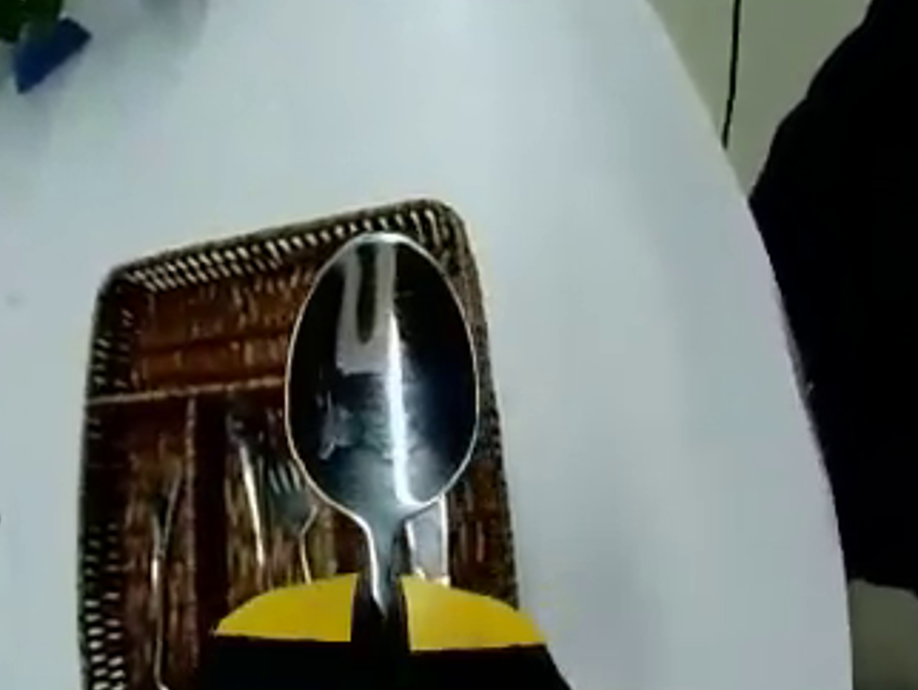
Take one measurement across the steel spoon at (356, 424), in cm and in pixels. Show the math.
Real span ~ 4.1 cm
Edges: (286, 424), (480, 424)
Apparent span = 480 - 286 = 194 px
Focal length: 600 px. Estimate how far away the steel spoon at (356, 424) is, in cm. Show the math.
Distance from the camera = focal length * real span / apparent span = 600 * 4.1 / 194 = 12.7 cm
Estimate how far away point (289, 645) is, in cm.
8.0
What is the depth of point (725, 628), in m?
0.252
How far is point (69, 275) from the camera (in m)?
0.472
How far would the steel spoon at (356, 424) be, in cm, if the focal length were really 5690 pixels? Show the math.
Distance from the camera = focal length * real span / apparent span = 5690 * 4.1 / 194 = 120.3 cm
